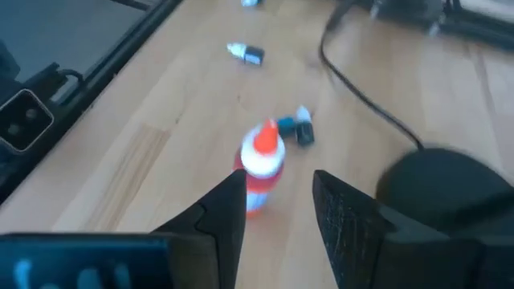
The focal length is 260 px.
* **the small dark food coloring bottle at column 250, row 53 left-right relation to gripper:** Left
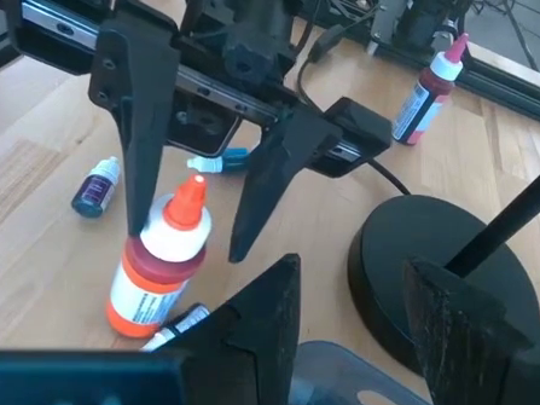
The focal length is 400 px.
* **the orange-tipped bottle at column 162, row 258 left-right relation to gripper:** Left
